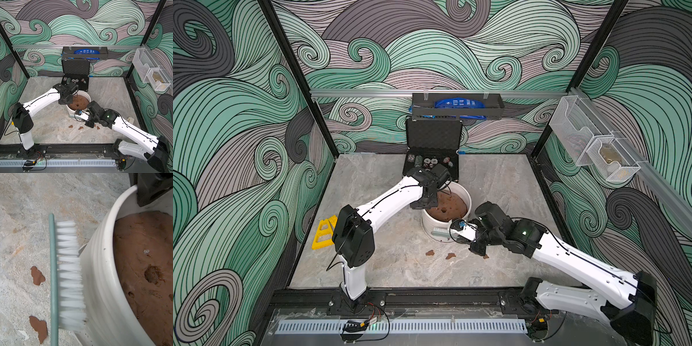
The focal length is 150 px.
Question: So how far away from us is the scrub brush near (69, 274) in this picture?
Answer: Around 9.6 cm.

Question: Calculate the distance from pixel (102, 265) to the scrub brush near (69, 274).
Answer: About 2.9 cm apart.

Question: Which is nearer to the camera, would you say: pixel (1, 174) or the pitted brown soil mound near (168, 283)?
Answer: The pitted brown soil mound near (168, 283) sits closer.

